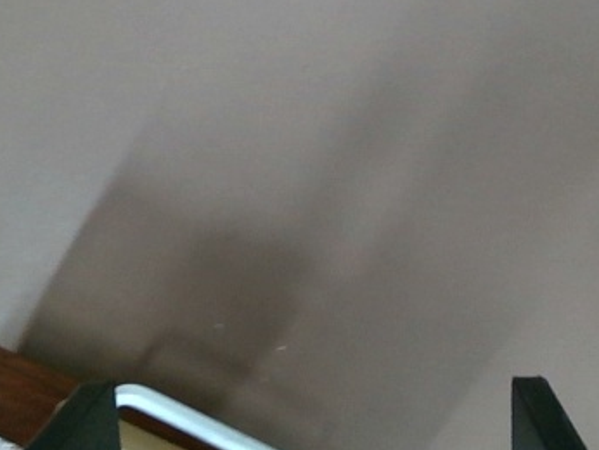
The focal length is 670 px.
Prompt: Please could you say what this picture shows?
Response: It shows a mostly bare, shadowed grey surface seen from a gripper's camera, with a partly visible white-edged object and some reddish-brown material in the lower left corner.

Prompt: What lateral correction lines the TCP up with the point near (224,443) in centimeters?
Response: left 7.1

Prompt: From the wrist camera's point of view, how high or low is the point near (224,443) relative to the gripper's aim in centimeters?
Response: down 15.2

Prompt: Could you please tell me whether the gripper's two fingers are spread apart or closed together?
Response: The two dark fingers are spread wide apart.

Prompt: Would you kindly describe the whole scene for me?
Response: Most of the view is a plain greyish surface with soft, darker shadows falling across it. At the bottom left there is a strip of reddish-brown, wood-like material and part of an object with a rounded white edge and a yellowish-beige area beside it. Two dark gripper fingers show at the bottom left and bottom right.

